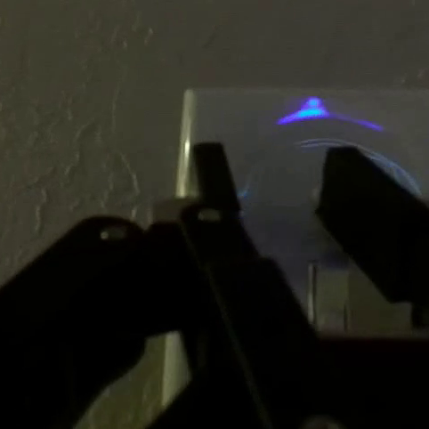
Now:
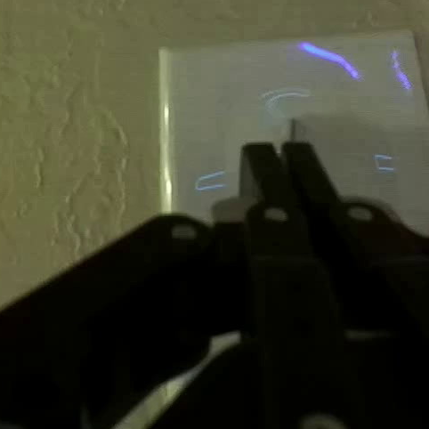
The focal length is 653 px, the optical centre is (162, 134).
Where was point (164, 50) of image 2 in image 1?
[190, 91]
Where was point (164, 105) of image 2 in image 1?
[184, 149]
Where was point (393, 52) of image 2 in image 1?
out of view
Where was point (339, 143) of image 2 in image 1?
hidden
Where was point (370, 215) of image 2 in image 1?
on the gripper
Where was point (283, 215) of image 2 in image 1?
on the gripper
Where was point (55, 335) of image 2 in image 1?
on the gripper
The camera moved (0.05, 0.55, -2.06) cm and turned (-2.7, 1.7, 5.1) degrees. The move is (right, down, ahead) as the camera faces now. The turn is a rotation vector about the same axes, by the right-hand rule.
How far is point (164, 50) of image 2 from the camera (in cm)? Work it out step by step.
Match in image 1: (190, 91)
Lens distortion: small
Without the rotation = (190, 91) rotated by (2.7, -1.7, -5.1) degrees = (165, 59)
Shift in y = 59 − 50 = 9 px, too small to triangulate
Estimated depth ≈ 21.6 cm
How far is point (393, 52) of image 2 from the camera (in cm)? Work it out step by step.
Match in image 1: out of view, so can't triangulate
Estimated depth ≈ 20.4 cm
